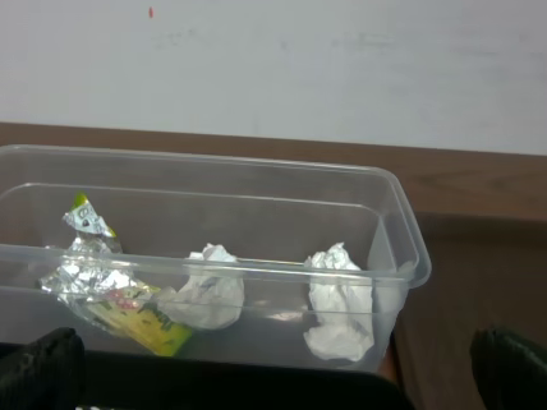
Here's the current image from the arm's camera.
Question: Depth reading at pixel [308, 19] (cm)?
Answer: 53.6

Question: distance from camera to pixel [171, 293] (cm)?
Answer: 25.0

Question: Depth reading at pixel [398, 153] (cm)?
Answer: 59.1

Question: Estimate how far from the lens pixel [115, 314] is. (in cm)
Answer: 27.1

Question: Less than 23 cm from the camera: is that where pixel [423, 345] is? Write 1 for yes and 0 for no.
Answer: 0

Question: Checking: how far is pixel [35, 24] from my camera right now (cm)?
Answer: 56.1

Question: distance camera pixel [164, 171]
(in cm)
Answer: 33.7

